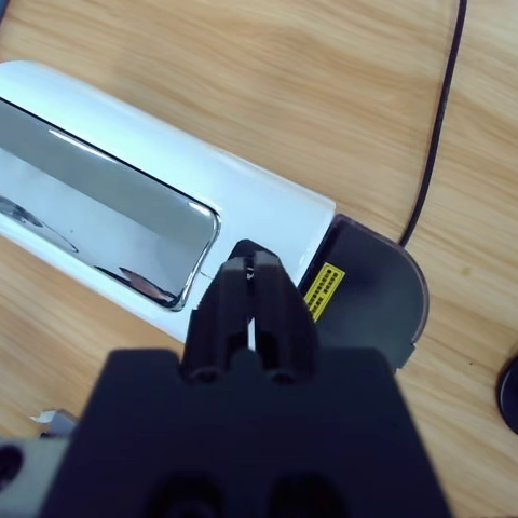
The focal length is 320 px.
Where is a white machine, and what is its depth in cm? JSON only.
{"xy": [132, 205], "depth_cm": 14.1}
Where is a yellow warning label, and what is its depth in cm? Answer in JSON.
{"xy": [330, 275], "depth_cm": 18.1}
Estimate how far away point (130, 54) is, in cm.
36.5
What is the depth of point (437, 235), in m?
0.321
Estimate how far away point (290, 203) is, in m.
0.144
